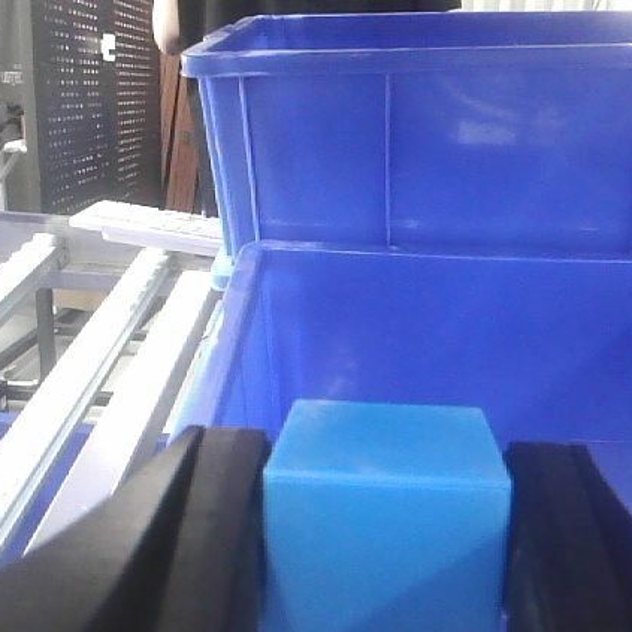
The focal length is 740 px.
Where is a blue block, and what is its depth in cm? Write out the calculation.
Pixel: (390, 496)
Endpoints: (266, 545), (503, 555)
Size in the image = √((503 − 266)² + (555 − 545)²) = 237 px
Actual size ≈ 3.4 cm
Distance from the camera = focal length × actual size ÷ size in the image = 740 × 3.4 ÷ 237 = 10.6 cm
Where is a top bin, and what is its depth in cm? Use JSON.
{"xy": [622, 133], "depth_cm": 52.7}
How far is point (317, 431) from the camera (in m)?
0.120
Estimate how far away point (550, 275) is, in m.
0.542
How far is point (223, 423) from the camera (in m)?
0.380
